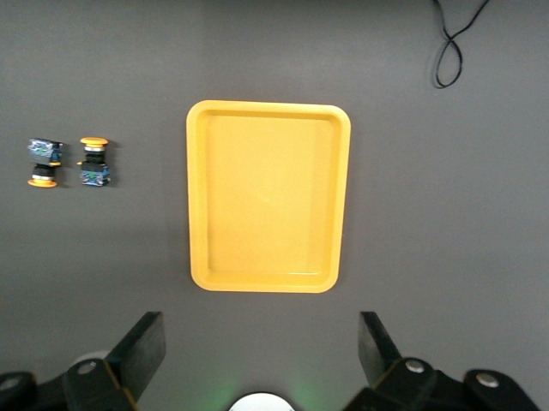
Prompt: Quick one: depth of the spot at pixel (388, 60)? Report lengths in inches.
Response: Depth: 21.4 inches.

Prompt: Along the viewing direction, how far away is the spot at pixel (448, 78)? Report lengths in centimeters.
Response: 55.1 centimeters from the camera.

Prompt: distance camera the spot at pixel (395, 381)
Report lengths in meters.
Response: About 0.097 meters from the camera.

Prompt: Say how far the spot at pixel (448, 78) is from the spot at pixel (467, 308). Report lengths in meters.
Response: Somewhere around 0.443 meters.

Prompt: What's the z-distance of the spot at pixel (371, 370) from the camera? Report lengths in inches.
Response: About 5.0 inches from the camera.

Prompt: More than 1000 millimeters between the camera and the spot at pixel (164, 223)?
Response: No.

